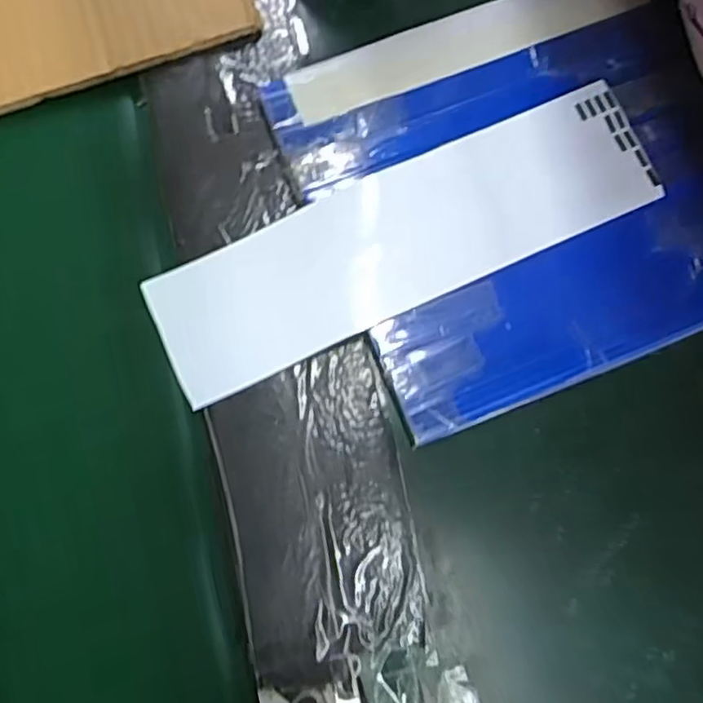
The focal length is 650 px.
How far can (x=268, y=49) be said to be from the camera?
331 millimetres

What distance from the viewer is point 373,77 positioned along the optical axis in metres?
0.323

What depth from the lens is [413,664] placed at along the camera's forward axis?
0.273m

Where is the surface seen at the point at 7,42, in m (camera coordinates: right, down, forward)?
(-0.192, -0.173, 0.365)

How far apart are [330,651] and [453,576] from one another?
0.196 ft

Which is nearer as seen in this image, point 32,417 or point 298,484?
point 298,484

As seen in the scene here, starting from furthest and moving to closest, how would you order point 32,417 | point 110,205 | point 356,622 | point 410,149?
point 110,205 > point 32,417 > point 410,149 > point 356,622

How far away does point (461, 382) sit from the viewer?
0.956ft

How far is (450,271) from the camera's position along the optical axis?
299mm

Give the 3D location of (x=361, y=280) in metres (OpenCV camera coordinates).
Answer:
(0.005, -0.032, 0.298)

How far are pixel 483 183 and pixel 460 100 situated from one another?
0.148 ft

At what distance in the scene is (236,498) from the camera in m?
0.285

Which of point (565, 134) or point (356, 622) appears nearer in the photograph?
point (356, 622)

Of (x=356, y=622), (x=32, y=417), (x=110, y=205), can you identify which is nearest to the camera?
(x=356, y=622)

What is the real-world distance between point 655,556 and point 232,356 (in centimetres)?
20.7

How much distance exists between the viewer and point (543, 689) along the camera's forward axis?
27.1 cm

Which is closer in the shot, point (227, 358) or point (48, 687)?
point (227, 358)

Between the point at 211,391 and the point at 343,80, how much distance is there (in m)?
0.165

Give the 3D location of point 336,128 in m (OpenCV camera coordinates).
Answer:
(-0.007, -0.108, 0.315)

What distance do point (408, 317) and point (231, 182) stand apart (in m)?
0.109

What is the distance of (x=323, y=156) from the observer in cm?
31.1

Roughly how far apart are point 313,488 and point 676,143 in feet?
0.778

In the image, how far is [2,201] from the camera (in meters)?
0.620
